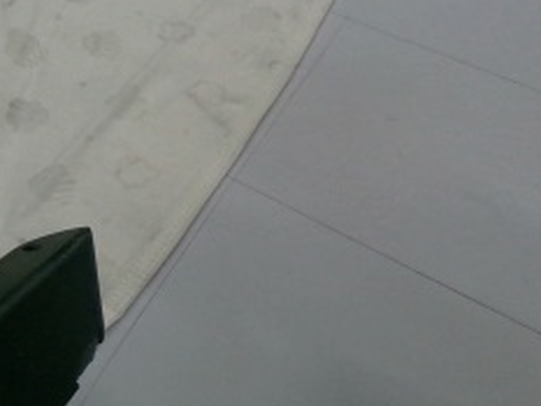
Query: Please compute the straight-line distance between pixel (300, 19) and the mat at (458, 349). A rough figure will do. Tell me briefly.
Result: ~151 millimeters
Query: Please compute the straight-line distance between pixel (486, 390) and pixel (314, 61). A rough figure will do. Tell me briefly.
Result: ~143 millimeters
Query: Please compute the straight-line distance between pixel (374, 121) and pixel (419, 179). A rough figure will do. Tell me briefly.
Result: ~30 millimeters
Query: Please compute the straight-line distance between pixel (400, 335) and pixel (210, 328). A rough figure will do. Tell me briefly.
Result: ~64 millimeters
